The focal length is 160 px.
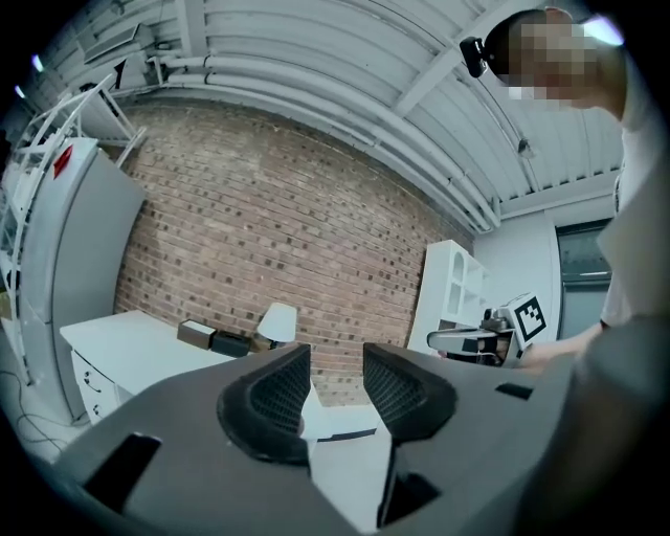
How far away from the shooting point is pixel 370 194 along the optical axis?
125.2 centimetres

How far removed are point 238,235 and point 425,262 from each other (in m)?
1.526

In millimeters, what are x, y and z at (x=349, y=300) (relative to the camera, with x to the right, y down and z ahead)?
(99, 249, 1117)

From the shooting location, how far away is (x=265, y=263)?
93.6 cm

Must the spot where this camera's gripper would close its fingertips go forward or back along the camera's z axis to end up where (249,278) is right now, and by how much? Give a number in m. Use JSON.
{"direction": "forward", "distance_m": 0.784}

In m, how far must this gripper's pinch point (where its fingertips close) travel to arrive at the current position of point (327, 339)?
1.037

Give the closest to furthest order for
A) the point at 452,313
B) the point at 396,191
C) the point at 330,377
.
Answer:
the point at 330,377, the point at 452,313, the point at 396,191

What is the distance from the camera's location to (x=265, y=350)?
887 mm

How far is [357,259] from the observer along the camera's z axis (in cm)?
116.4

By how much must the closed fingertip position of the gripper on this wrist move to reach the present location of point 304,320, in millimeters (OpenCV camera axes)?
(-214, 306, 886)

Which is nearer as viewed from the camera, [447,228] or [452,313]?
[452,313]

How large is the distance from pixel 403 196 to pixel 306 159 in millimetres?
964

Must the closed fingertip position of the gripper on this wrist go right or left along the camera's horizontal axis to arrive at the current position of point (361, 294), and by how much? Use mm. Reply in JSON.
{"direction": "right", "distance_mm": 189}

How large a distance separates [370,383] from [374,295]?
1149 mm

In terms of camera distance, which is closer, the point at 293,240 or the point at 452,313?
the point at 293,240

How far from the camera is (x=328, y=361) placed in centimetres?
102.8

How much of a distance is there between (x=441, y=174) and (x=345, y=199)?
3.278 feet

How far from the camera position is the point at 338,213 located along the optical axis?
3.725 feet

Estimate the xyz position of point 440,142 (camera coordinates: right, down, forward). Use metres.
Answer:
(0.890, -1.053, 0.983)

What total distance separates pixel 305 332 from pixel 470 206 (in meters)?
2.099

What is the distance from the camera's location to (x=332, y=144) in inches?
45.71

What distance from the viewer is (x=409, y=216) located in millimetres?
1404

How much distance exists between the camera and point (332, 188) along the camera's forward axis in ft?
3.709

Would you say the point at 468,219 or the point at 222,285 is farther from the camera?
the point at 468,219

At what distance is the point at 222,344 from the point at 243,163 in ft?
3.846

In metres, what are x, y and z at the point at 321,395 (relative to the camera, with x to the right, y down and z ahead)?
(-0.101, 0.964, 0.983)

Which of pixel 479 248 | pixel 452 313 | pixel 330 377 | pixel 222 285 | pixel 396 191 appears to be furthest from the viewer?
pixel 479 248
